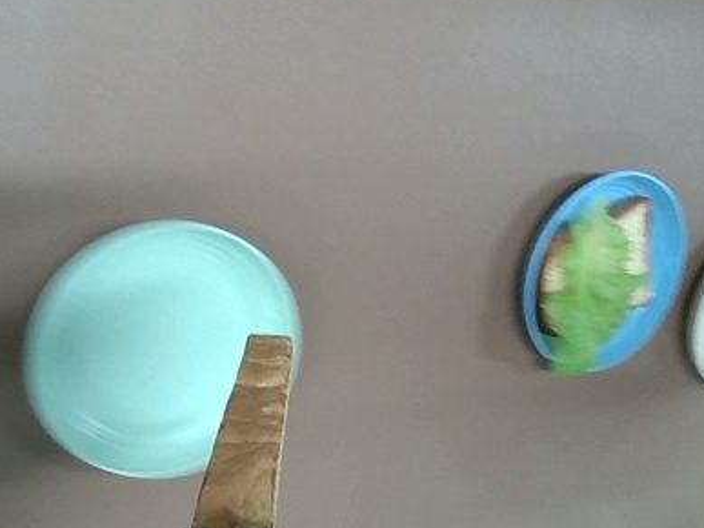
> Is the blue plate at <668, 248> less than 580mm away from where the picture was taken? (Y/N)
N
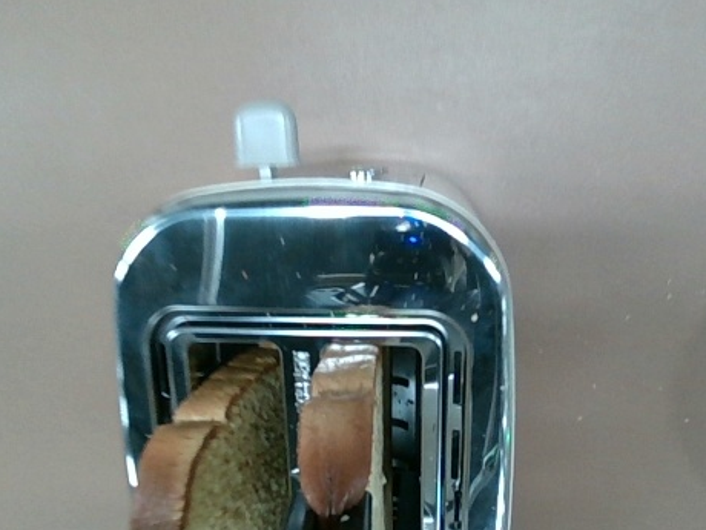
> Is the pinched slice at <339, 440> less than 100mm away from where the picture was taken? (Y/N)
N
